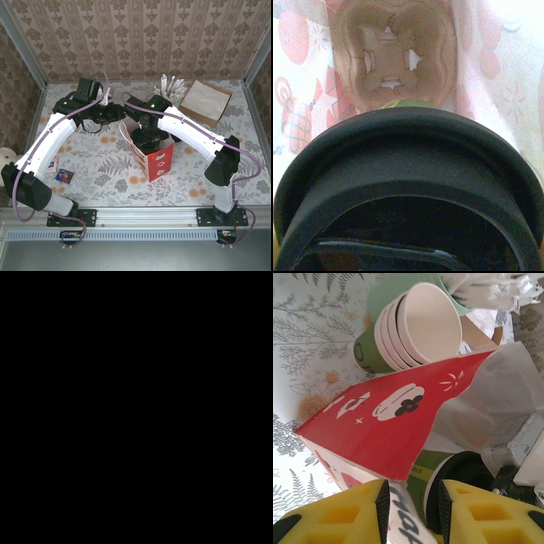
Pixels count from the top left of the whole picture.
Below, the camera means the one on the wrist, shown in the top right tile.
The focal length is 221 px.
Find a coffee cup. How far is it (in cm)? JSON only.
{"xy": [408, 169], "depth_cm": 5.3}
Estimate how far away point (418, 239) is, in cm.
5.8
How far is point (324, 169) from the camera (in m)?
0.064
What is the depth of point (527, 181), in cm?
6.2
